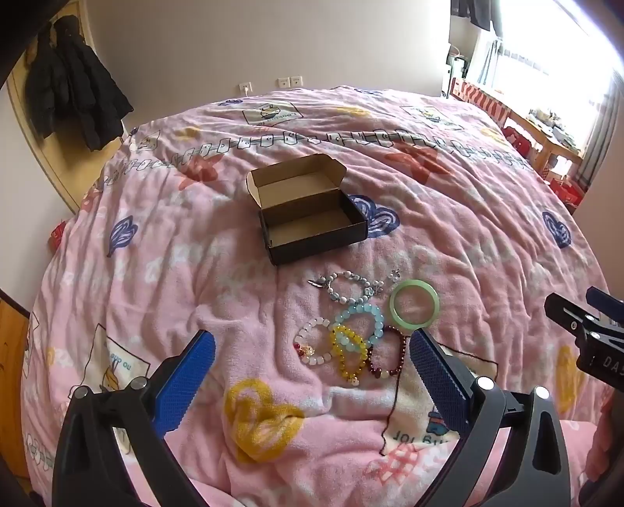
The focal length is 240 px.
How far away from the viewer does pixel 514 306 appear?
0.293m

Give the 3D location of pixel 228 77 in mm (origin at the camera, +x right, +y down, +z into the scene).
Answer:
(-614, -1433, 1299)

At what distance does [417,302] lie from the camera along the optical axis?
1.038 ft

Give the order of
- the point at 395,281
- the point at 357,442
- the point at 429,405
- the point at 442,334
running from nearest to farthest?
the point at 357,442 → the point at 429,405 → the point at 442,334 → the point at 395,281

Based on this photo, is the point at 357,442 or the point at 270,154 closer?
the point at 357,442

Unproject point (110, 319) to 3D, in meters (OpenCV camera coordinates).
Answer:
(-0.347, 0.090, 0.303)

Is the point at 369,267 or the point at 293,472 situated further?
the point at 369,267

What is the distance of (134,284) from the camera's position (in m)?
0.345

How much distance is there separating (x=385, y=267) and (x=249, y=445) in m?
0.304

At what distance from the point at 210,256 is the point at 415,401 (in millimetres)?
365

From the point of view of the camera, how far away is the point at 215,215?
43.1 cm

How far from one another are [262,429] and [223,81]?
2030 mm

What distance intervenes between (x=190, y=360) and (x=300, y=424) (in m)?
0.201

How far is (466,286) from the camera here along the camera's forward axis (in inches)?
12.44

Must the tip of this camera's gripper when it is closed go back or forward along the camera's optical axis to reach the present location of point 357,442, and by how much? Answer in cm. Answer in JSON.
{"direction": "forward", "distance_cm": 7.5}

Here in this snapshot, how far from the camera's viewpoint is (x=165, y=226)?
422 mm

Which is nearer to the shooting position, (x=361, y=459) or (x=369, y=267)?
(x=361, y=459)

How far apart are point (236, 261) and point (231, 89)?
176.8 centimetres

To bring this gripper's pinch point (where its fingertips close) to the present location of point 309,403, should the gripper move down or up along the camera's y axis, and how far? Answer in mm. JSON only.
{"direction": "down", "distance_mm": 125}

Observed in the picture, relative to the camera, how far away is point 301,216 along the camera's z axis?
41.5cm

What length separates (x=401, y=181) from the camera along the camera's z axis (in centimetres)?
44.2

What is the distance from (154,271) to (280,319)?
24.8 centimetres

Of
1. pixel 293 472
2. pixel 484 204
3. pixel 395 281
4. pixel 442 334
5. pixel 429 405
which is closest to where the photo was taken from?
pixel 293 472

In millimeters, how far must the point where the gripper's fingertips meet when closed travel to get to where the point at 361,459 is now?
183

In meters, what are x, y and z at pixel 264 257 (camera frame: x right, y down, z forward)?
(-0.071, -0.016, 0.366)

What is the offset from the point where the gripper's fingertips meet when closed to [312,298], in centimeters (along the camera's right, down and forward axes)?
(0.3, 0.7, 20.1)

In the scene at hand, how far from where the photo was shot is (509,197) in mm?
413
